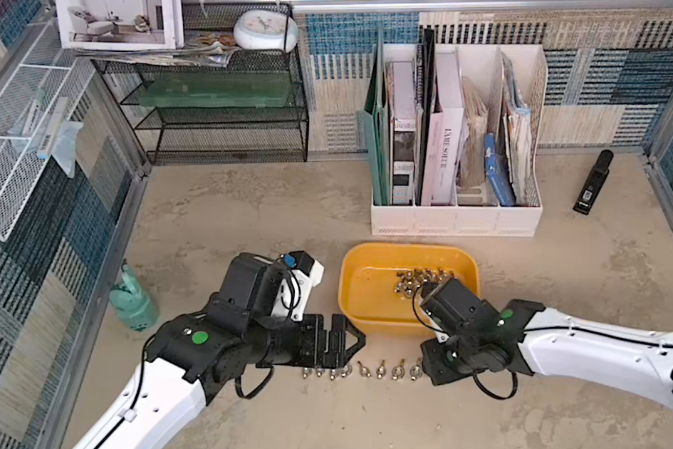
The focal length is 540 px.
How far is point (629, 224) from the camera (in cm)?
111.6
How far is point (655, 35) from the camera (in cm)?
105.4
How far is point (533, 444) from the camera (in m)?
0.841
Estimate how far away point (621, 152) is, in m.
1.265
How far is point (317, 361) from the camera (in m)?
0.659
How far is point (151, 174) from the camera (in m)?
1.211
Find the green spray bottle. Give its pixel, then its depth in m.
(139, 311), 0.928 m
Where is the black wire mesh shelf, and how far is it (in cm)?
(243, 110), 116.2 cm
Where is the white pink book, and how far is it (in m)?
(442, 156), 1.015 m
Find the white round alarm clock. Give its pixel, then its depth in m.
(256, 29), 0.909 m
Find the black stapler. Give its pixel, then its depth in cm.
(595, 185), 112.1 cm
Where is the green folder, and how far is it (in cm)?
(376, 110), 85.6 cm
